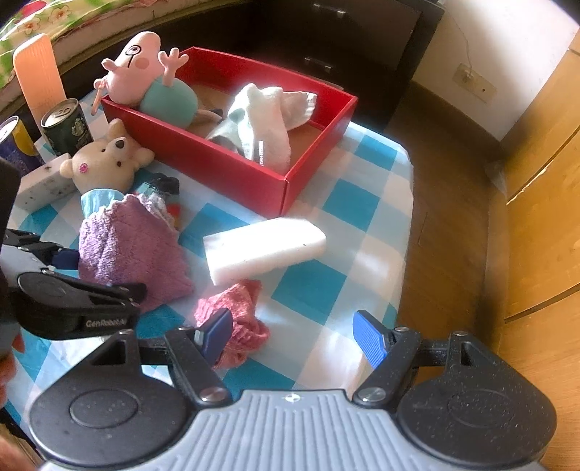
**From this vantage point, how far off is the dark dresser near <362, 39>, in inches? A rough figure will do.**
21 inches.

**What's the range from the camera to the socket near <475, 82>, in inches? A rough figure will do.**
28 inches.

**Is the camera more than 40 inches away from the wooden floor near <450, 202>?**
No.

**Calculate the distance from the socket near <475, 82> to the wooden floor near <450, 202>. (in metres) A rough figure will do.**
0.55 metres.

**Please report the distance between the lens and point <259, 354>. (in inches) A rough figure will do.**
9 inches.

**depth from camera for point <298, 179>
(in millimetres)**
246 millimetres.

